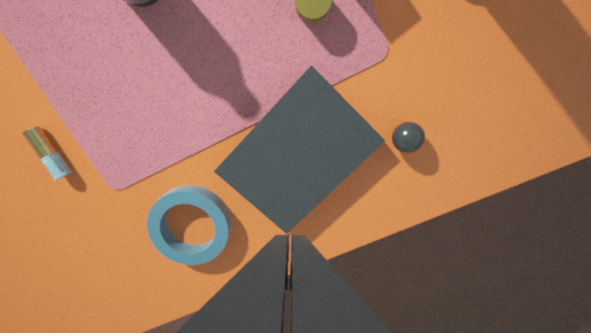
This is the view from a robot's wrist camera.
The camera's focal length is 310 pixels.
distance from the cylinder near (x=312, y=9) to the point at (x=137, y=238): 39.2 cm
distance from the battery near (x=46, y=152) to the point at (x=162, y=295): 26.1 cm
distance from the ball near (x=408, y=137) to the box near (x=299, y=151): 13.2 cm
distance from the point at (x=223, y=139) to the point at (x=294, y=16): 17.7 cm
